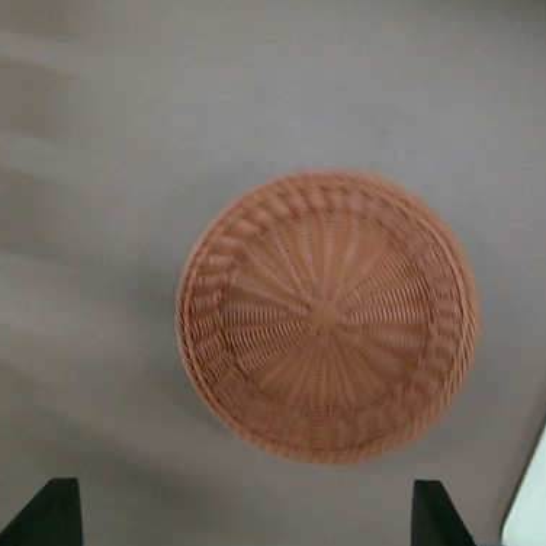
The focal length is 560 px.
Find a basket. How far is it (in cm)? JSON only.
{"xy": [326, 304], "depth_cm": 59.0}
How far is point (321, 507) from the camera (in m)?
0.639
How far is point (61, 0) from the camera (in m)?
0.561
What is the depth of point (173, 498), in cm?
64.6
